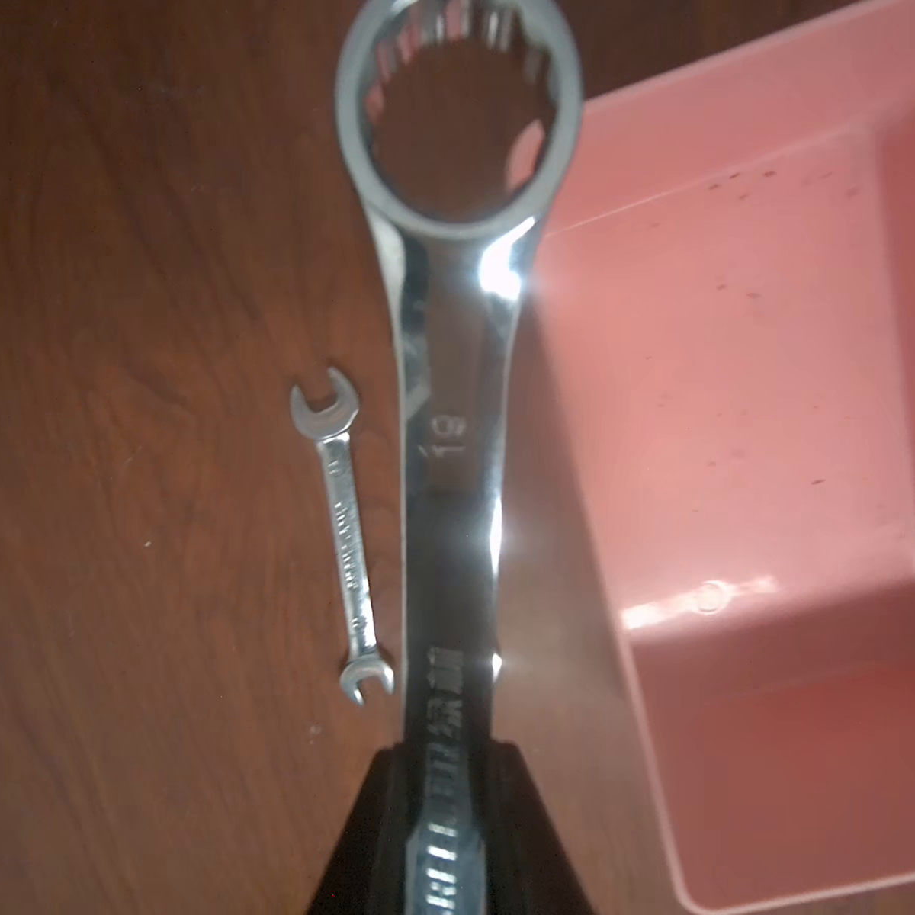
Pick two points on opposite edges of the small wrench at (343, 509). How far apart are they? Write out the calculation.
Actual span ≈ 13.1 cm
Endpoints: (325, 408), (374, 679)
Span in pixels = √((374 − 325)² + (679 − 408)²) = 275 px
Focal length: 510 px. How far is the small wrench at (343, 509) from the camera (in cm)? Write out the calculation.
Distance from the camera = focal length × actual span / span in pixels = 510 × 13.1 / 275 = 24.3 cm
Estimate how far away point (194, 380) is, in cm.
24.2
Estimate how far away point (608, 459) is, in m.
0.232
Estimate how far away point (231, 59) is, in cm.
21.4
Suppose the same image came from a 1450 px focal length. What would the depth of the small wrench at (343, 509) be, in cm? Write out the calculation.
Distance from the camera = focal length × actual span / span in pixels = 1450 × 13.1 / 275 = 69.1 cm
